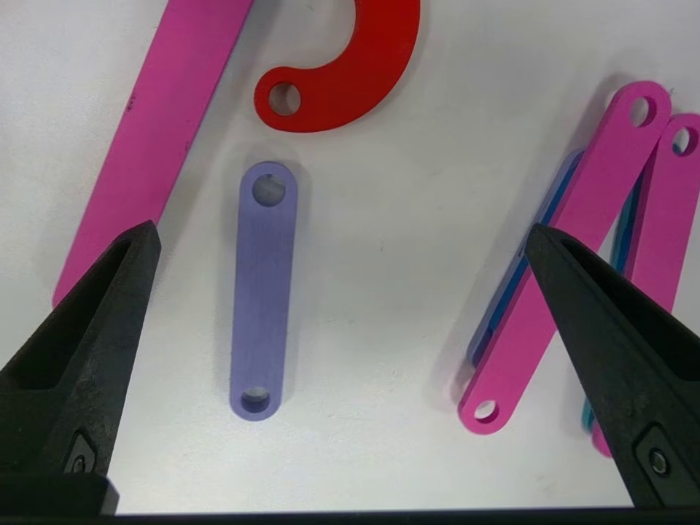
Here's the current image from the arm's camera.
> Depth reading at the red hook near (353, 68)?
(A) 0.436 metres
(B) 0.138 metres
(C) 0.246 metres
B
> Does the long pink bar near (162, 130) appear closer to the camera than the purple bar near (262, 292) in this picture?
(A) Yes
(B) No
A
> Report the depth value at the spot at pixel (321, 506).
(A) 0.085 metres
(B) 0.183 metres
B
